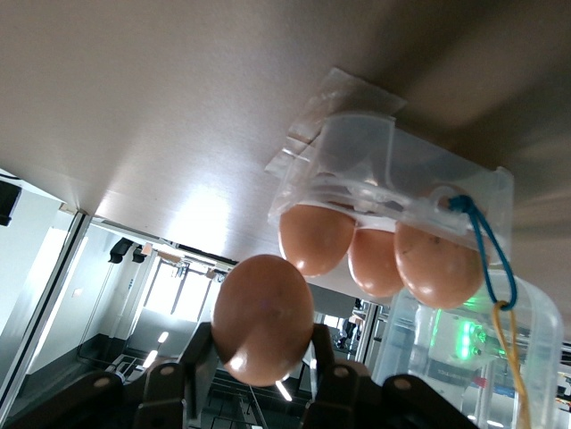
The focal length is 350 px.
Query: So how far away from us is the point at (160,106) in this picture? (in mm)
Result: 192 mm.
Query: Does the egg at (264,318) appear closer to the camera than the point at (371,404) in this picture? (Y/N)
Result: N.
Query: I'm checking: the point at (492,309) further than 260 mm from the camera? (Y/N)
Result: N.
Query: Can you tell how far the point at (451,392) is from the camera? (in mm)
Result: 209 mm.
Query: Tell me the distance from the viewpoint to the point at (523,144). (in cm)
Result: 12.6 cm.
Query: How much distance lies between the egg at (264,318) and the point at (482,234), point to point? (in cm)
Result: 9.3 cm.
